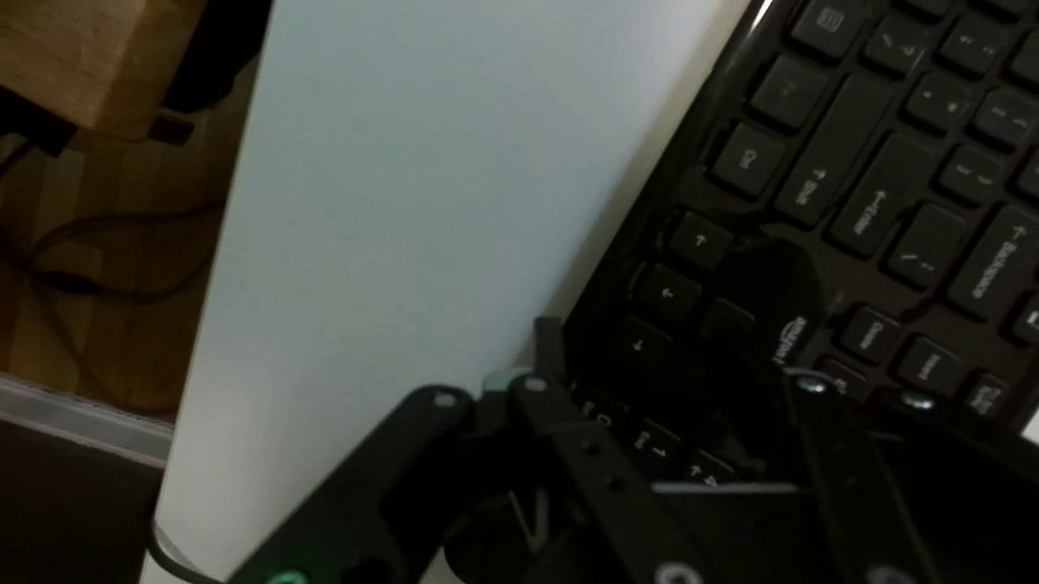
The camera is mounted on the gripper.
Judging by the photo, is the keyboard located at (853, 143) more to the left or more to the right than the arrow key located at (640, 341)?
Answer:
right
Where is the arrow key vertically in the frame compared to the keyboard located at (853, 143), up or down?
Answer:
down
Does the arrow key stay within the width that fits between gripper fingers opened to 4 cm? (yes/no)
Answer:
yes
